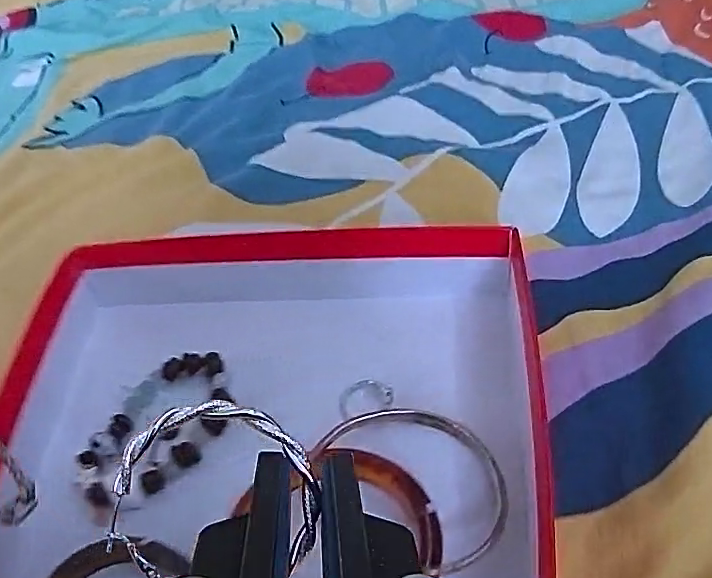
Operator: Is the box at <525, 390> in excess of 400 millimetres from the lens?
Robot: no
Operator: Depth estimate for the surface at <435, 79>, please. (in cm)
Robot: Approximately 38.1 centimetres.
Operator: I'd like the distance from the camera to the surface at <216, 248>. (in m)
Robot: The depth is 0.262 metres.
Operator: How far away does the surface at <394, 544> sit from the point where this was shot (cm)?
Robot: The depth is 9.4 centimetres.
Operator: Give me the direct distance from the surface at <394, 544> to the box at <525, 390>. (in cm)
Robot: Around 12.1 centimetres.
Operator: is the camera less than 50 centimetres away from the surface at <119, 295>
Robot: yes
